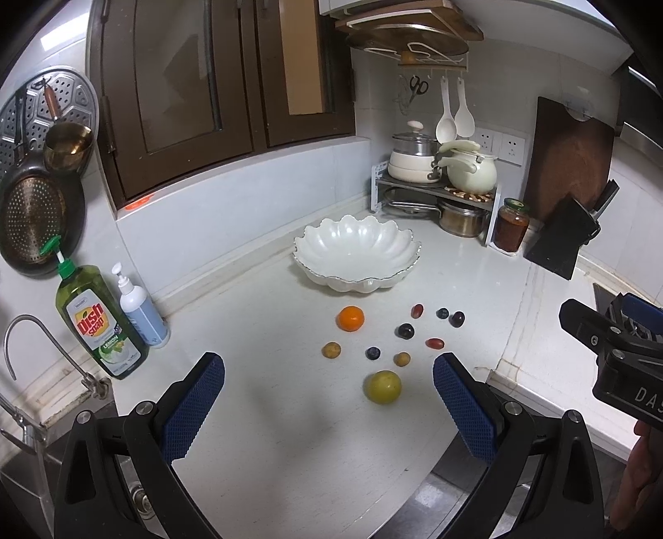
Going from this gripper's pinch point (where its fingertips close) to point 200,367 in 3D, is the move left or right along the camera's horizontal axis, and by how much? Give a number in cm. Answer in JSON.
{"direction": "left", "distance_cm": 5.1}

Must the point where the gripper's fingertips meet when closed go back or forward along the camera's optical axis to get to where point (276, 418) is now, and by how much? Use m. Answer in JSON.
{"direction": "forward", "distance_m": 0.189}

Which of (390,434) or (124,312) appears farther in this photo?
(124,312)

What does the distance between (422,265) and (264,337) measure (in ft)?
1.31

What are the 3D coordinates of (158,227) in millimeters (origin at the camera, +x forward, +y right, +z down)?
(423, -344, -108)

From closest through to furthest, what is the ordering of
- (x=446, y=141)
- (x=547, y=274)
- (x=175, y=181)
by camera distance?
(x=175, y=181) < (x=547, y=274) < (x=446, y=141)

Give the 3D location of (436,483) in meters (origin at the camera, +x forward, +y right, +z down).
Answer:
(0.228, 0.140, 0.261)

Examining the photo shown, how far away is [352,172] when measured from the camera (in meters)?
0.76

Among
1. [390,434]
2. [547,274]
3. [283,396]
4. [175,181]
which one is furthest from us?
[547,274]

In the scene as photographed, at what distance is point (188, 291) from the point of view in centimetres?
51.8

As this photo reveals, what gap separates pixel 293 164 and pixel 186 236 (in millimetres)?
318

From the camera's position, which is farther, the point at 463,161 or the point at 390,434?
the point at 463,161

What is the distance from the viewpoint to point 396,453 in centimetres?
26.7

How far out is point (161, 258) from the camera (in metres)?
0.45

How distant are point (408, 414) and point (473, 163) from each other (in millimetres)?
634

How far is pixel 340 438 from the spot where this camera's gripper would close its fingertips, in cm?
23.9

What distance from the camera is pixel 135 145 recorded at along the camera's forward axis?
0.36 meters

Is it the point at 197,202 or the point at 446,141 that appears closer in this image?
the point at 197,202

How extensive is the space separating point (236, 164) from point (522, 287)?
29.60 inches

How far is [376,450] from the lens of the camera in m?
0.28

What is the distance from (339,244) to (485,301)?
14.94 inches

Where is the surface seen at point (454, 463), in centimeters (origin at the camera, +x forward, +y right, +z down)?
(24.2, 16.6, 24.2)

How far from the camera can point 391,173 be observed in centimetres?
72.7

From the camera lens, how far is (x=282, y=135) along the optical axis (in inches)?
23.66

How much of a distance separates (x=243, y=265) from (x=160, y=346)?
0.28 meters

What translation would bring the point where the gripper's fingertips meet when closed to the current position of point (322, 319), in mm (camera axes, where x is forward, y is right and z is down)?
(341, -12, 37)

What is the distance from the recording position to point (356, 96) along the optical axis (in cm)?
69.1
